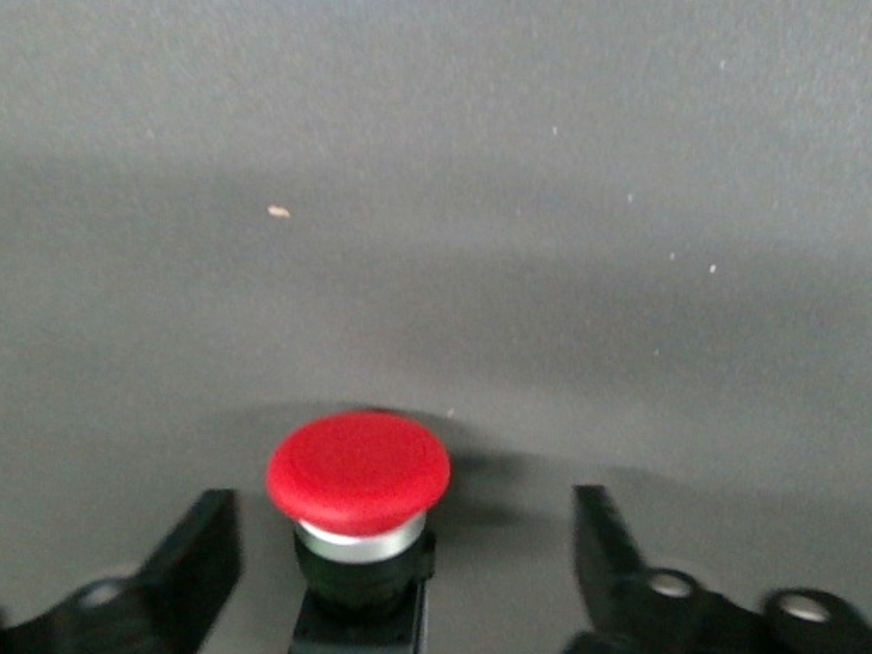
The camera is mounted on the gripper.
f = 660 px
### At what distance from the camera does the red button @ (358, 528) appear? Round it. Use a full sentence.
The camera sees the red button @ (358, 528) at a depth of 13 cm.

